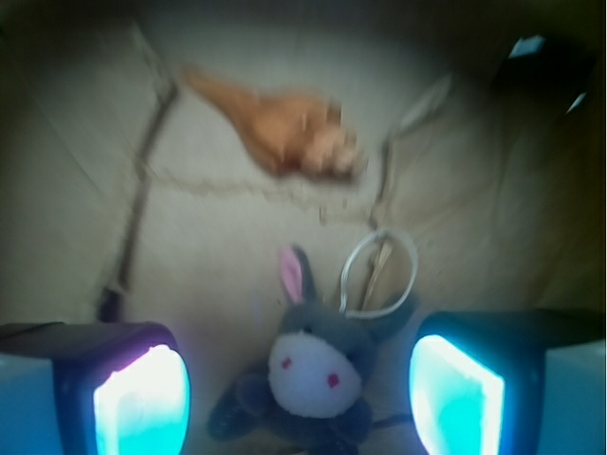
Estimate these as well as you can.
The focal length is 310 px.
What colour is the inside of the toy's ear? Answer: Pink
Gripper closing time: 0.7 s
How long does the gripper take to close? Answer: The gripper takes 0.7 s to close.
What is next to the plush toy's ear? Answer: A pale loop of cord is next to the plush toy's ear.
Identify the one closer to the camera: the gray animal at 313,374 or the spot at 276,299. Answer: gray animal at 313,374
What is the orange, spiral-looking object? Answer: It looks like a seashell.
